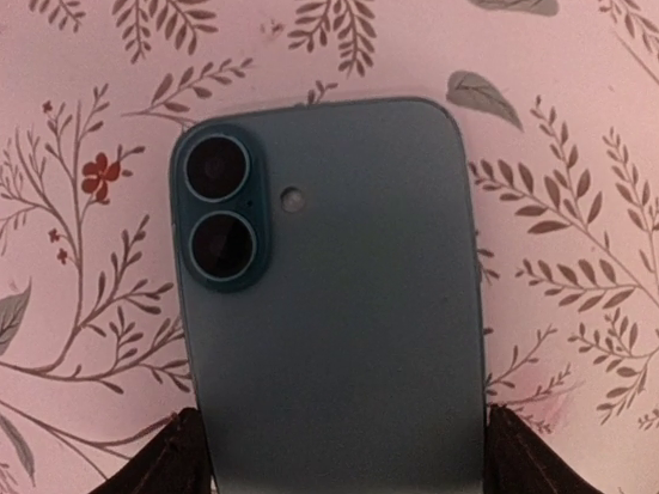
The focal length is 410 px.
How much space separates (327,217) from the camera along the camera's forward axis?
3.52 inches

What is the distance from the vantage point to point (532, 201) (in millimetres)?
97

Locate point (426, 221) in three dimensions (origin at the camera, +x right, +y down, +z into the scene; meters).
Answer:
(0.022, -0.006, 0.089)

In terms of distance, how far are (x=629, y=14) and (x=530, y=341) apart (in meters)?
0.113

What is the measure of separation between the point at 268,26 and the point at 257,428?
0.338 ft

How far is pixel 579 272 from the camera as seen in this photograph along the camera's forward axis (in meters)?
0.097

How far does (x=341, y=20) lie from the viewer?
0.321 ft

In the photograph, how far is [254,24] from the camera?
9.9cm

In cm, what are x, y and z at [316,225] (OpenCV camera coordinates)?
(-0.3, -0.5, 9.0)

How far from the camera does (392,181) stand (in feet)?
0.294

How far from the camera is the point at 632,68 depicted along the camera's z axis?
9.5cm

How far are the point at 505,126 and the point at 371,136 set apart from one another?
0.124 ft

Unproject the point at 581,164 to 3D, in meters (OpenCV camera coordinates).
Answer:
(0.070, -0.022, 0.096)

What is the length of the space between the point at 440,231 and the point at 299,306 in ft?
0.117

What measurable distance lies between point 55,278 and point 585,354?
0.503ft

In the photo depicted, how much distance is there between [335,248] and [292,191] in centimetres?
1.6

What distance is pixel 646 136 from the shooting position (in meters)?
0.095

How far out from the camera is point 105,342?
3.97 inches
